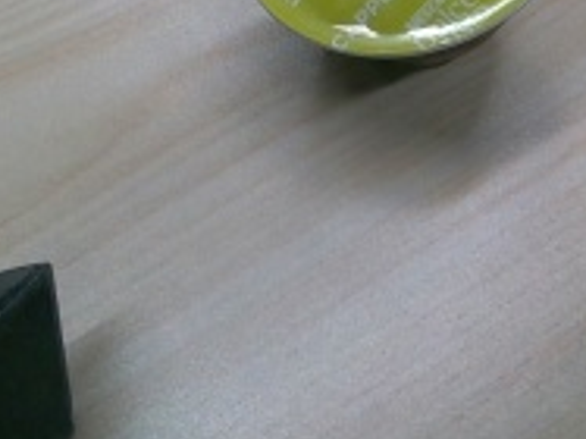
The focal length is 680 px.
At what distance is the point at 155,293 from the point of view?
0.354ft

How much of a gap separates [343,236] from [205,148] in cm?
2.9

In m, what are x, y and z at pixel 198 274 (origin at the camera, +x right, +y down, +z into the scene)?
(-0.015, 0.009, 0.109)

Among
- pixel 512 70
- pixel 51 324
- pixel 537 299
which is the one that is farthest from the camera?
pixel 512 70

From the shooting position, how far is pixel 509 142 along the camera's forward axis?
118 millimetres

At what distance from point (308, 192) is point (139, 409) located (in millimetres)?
44

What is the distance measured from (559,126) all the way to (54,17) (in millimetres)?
98

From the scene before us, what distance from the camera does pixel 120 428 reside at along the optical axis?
0.098 m

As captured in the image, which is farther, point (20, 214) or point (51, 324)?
point (20, 214)

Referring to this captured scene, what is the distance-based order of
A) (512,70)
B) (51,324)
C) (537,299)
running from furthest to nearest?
(512,70) → (537,299) → (51,324)

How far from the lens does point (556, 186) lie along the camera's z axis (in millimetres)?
113

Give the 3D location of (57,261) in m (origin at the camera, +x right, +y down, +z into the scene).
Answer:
(-0.038, 0.007, 0.111)

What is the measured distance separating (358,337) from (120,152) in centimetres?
5.3

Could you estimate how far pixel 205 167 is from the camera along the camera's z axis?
118 mm

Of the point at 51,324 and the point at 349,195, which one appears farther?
the point at 349,195

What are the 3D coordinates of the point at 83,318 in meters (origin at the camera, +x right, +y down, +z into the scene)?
(-0.033, 0.015, 0.107)

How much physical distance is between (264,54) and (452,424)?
75mm

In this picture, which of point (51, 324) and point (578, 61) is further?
point (578, 61)

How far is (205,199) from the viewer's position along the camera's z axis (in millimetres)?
115

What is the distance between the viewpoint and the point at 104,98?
0.414ft

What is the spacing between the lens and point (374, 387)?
0.325ft

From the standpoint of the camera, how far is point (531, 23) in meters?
0.131

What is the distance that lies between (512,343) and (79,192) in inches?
2.95
